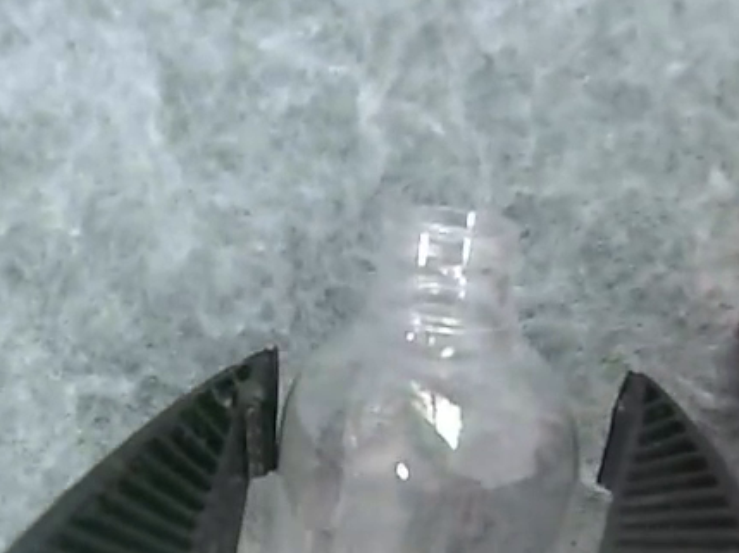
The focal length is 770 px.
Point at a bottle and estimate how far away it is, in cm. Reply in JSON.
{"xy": [429, 440], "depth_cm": 12.1}
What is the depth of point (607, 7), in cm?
12.5
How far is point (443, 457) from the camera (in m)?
0.121
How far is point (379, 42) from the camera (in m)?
0.123
